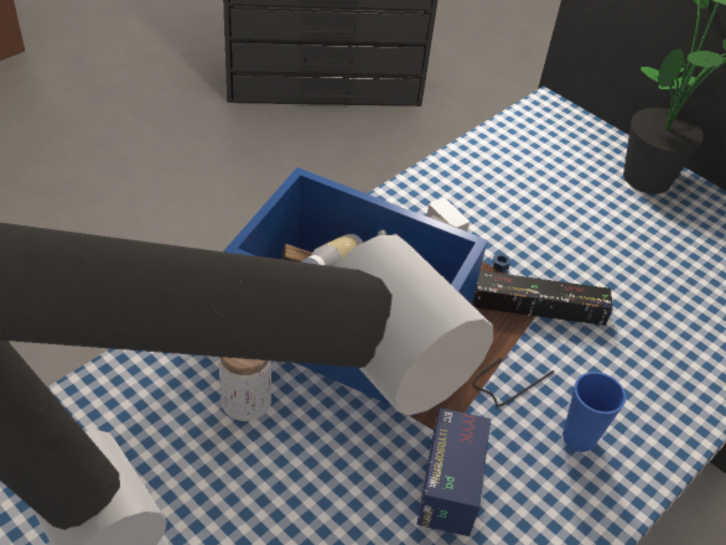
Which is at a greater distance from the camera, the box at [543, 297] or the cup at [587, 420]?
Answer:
The box
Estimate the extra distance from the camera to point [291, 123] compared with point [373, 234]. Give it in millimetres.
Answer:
1391 millimetres
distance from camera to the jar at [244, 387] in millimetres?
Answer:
1142 millimetres
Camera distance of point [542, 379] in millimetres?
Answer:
1288 millimetres
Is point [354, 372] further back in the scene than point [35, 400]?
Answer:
Yep
